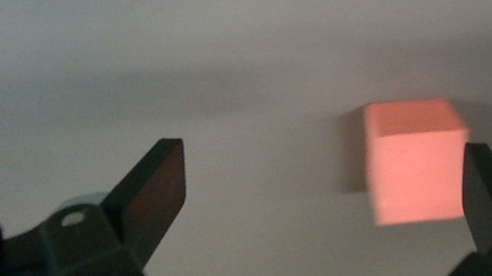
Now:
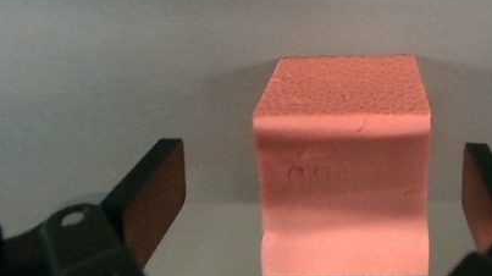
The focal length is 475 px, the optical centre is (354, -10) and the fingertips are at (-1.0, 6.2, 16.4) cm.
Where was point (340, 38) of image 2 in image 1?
[394, 85]
